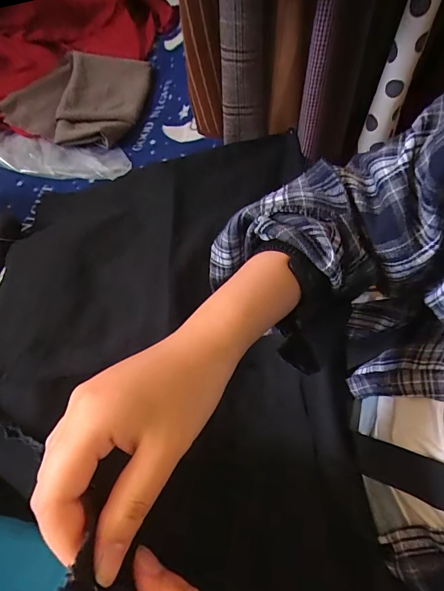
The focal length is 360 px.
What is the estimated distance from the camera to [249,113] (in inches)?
22.34

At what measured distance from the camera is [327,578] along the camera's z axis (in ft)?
1.071

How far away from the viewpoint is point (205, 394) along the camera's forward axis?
179 millimetres

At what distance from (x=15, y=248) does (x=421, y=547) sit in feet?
1.925

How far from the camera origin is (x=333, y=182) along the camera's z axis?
259mm

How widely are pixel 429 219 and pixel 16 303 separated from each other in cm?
50.1

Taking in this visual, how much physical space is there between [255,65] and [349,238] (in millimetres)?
368

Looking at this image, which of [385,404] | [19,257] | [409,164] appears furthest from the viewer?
[19,257]

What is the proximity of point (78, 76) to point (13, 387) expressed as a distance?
2.139 ft

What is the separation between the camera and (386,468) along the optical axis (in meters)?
0.292

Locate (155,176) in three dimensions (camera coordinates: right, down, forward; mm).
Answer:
(-116, -207, 622)

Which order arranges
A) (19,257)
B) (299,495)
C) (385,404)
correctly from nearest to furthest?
1. (385,404)
2. (299,495)
3. (19,257)

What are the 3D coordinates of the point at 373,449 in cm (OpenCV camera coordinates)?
(12.9, 13.1, 30.5)

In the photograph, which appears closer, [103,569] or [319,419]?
[103,569]

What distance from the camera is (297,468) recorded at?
382 millimetres

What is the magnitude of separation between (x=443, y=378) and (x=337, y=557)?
19.5 cm

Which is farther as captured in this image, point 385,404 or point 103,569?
point 385,404

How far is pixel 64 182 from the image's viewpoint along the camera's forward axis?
2.178 feet

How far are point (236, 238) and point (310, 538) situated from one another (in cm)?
29.7

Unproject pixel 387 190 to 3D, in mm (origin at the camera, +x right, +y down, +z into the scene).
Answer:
(112, -71, 242)

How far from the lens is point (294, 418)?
0.400m

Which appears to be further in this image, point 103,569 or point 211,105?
point 211,105

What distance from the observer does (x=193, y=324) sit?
0.676 feet
